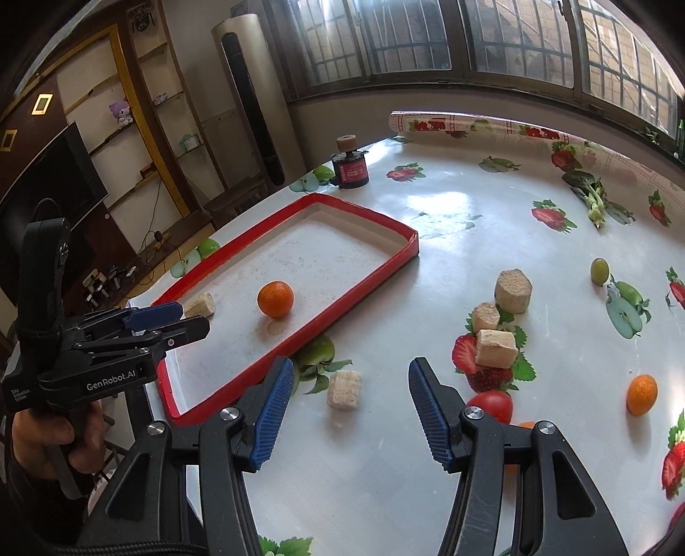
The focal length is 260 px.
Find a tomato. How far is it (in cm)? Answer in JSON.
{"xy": [495, 402], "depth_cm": 14.0}
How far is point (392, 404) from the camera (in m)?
0.182
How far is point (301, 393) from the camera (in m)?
0.203
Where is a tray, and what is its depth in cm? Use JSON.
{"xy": [334, 249], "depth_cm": 31.8}
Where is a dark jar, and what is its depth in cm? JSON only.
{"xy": [350, 170], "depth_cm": 41.3}
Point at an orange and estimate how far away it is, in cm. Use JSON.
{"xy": [274, 298], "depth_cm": 24.2}
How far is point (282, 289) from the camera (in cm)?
24.7
